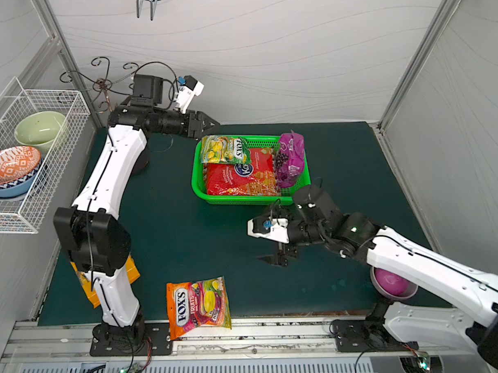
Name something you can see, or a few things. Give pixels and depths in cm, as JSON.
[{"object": "orange Fox's candy bag", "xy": [192, 305], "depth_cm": 78.2}, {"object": "orange patterned bowl", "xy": [2, 165], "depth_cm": 64.2}, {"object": "blue bowl", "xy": [18, 186], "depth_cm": 58.2}]
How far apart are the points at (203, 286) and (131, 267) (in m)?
0.20
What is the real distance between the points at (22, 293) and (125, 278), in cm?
42.1
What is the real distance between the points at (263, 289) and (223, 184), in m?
0.32
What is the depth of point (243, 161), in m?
0.98
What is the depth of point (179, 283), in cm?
82.7
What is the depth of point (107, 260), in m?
0.50
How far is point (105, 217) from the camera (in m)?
0.47
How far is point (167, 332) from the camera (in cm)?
75.7
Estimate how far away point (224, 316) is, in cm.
75.6
